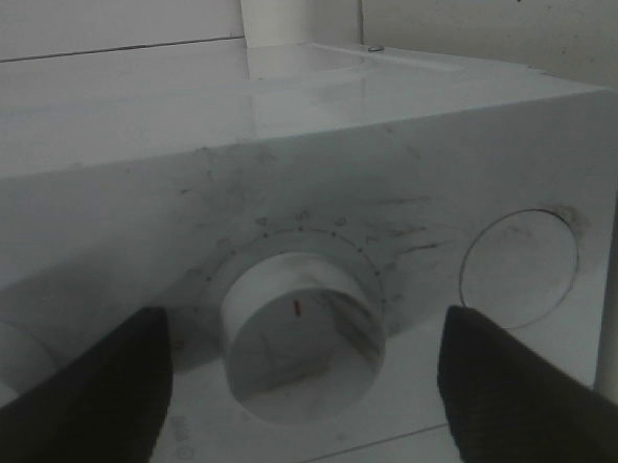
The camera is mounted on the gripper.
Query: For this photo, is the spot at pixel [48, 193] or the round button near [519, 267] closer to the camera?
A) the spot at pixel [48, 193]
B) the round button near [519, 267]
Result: A) the spot at pixel [48, 193]
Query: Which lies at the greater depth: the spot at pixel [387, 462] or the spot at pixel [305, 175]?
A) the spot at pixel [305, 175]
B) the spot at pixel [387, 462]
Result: B) the spot at pixel [387, 462]
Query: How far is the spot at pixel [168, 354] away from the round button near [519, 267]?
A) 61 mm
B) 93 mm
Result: B) 93 mm
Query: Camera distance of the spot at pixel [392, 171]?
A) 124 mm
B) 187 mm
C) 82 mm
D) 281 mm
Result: A) 124 mm
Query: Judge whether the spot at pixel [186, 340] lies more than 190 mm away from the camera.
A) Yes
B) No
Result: B) No
